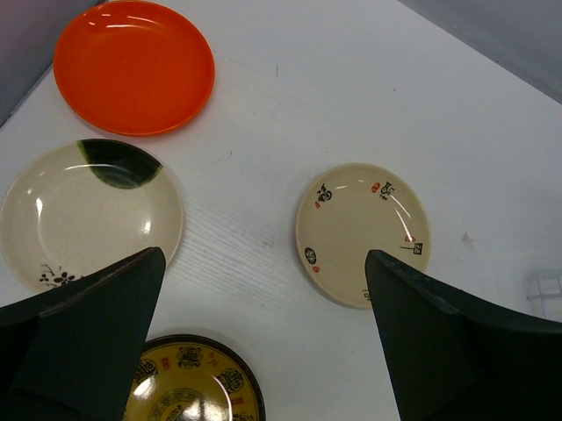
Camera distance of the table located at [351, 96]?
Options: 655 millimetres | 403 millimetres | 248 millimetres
403 millimetres
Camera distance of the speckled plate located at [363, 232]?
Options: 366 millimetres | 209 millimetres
366 millimetres
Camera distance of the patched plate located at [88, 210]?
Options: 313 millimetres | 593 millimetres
313 millimetres
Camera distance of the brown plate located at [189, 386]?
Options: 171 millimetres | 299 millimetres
299 millimetres
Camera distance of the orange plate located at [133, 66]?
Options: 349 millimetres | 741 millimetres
349 millimetres
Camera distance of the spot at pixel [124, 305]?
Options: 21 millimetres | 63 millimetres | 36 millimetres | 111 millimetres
111 millimetres
